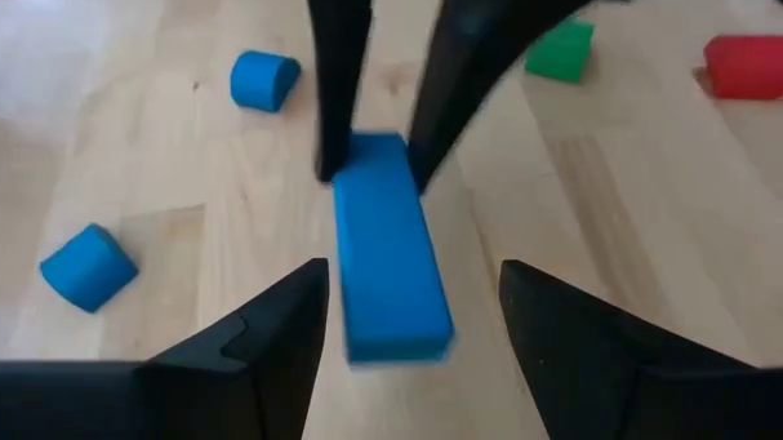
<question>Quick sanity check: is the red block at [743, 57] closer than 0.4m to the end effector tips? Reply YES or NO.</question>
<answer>YES</answer>
